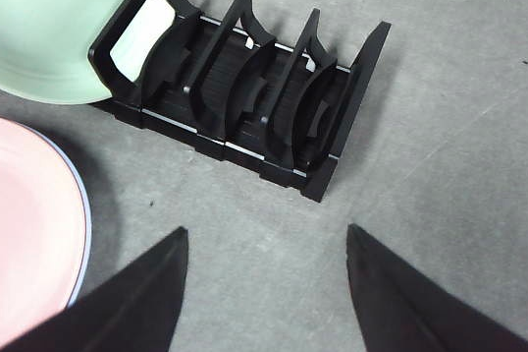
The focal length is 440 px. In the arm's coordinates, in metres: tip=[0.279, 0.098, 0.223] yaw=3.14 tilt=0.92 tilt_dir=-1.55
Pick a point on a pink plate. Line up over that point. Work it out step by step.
Pink plate: pixel (14, 202)
Where the gripper would land: (270, 336)
Error right in the picture: about -0.183 m
Error up in the picture: about 0.083 m
Picture right, in the arm's axes = (cos(yaw), sin(yaw)) = (cos(3.14), sin(3.14)) = (-1.000, 0.002)
Picture up, in the arm's axes = (-sin(yaw), cos(yaw)) = (-0.002, -1.000)
Move = error right * picture right + error up * picture up = -0.183 * (-1.000, 0.002) + 0.083 * (-0.002, -1.000) = (0.183, -0.083) m
Target = tip + move = (0.279, 0.098) + (0.183, -0.083) = (0.462, 0.015) m
Length of the move = sqrt(0.183^2 + (-0.083)^2) = 0.201 m
Lined up to begin with (within 0.02 m)? 0.201 >= 0.02, so no
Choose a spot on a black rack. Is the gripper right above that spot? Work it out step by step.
Black rack: pixel (269, 106)
Where the gripper would land: (270, 336)
Error right in the picture: about -0.002 m
Error up in the picture: about 0.125 m
Picture right, in the arm's axes = (cos(yaw), sin(yaw)) = (cos(3.14), sin(3.14)) = (-1.000, 0.002)
Picture up, in the arm's axes = (-sin(yaw), cos(yaw)) = (-0.002, -1.000)
Move = error right * picture right + error up * picture up = -0.002 * (-1.000, 0.002) + 0.125 * (-0.002, -1.000) = (0.002, -0.125) m
Target = tip + move = (0.279, 0.098) + (0.002, -0.125) = (0.281, -0.027) m
Length of the move = sqrt(0.002^2 + (-0.125)^2) = 0.125 m
Lined up (within 0.02 m)? 0.125 >= 0.02, so no
